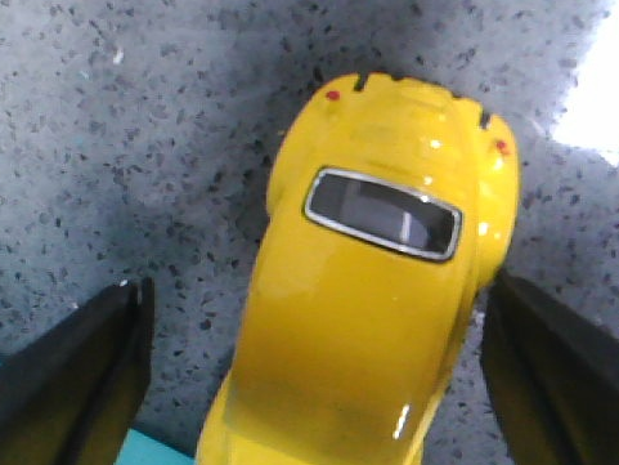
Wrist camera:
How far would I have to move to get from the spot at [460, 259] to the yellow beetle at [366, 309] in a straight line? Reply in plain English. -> Approximately 0.017 metres.
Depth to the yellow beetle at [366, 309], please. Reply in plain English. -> About 0.104 metres.
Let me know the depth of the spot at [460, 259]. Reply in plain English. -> 0.103 metres from the camera.
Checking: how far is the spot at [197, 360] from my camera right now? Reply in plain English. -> Somewhere near 0.159 metres.
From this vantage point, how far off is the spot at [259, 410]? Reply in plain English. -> 0.114 metres or so.
